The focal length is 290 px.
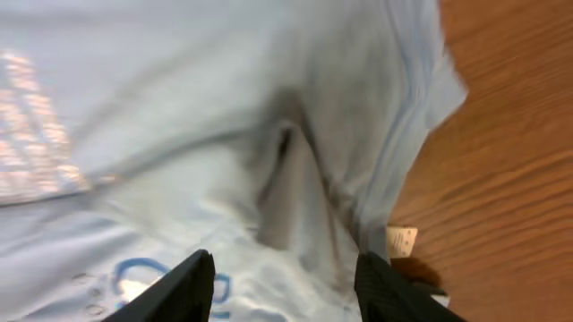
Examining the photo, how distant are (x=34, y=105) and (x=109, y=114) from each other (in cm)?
4.8

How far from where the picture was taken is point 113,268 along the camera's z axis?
23.1cm

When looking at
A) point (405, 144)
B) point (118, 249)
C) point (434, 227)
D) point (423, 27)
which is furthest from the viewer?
point (118, 249)

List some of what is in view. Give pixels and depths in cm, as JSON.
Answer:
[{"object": "shirt", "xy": [286, 170], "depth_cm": 18.7}, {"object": "white tag", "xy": [404, 241], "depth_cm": 20.6}]

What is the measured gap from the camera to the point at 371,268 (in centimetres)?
8.1

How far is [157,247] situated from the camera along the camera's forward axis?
21.9cm

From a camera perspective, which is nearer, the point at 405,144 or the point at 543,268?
the point at 405,144

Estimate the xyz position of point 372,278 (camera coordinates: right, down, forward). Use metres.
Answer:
(0.024, 0.033, 0.080)

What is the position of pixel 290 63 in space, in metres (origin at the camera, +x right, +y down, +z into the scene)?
(0.004, -0.054, 0.163)

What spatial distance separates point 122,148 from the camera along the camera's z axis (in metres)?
0.19

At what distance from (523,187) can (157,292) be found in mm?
218

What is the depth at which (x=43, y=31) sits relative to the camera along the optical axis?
0.16 m

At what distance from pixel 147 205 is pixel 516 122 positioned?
242 mm

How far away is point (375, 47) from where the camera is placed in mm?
157

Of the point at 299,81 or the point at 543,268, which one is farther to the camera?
the point at 543,268

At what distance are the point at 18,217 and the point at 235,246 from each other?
16.4 centimetres

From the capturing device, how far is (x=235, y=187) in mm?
195

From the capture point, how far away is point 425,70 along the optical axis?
16.0cm
